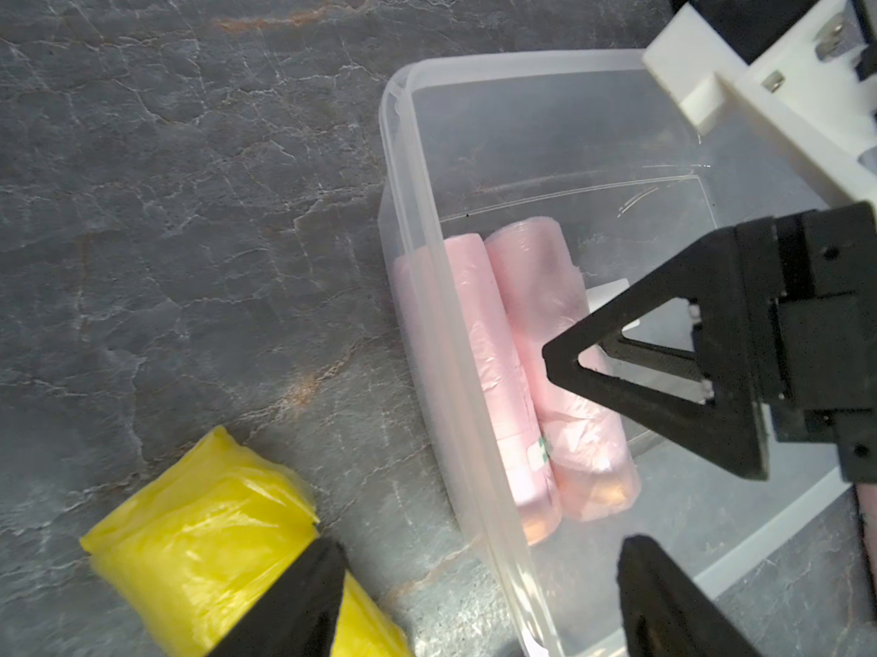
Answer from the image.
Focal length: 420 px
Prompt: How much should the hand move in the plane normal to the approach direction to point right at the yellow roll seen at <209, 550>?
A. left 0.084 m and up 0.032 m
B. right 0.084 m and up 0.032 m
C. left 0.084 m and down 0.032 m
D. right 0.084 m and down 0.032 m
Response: C

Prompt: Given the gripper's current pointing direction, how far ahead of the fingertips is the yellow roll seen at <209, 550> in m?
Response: 0.026 m.

